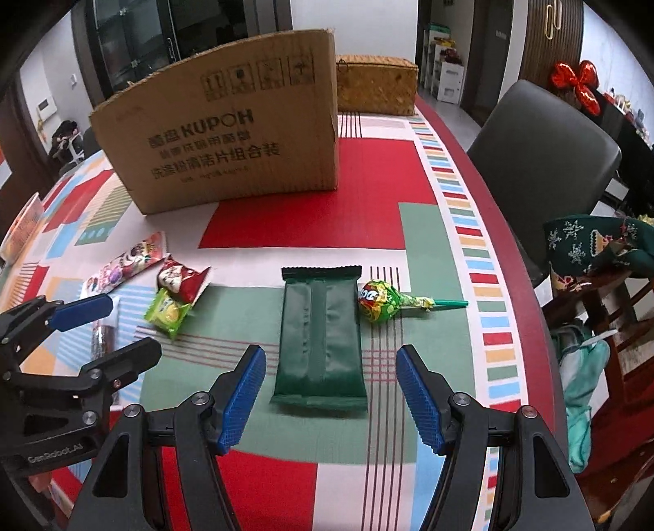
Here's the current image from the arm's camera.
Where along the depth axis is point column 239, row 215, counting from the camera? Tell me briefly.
About 21.8 centimetres from the camera.

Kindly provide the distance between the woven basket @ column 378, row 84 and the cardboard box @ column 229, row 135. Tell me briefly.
Roughly 28.4 centimetres in a straight line.

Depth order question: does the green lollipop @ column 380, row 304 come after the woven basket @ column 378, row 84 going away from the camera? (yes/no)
no

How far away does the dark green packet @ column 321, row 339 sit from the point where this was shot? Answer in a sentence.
Its depth is about 14.2 centimetres.

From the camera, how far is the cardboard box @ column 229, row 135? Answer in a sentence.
The camera is 16.6 centimetres from the cardboard box @ column 229, row 135.

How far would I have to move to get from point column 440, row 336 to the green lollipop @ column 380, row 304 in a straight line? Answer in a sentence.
They're about 4.8 centimetres apart.

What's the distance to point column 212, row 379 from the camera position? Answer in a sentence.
Point column 212, row 379 sits about 13.9 centimetres away.

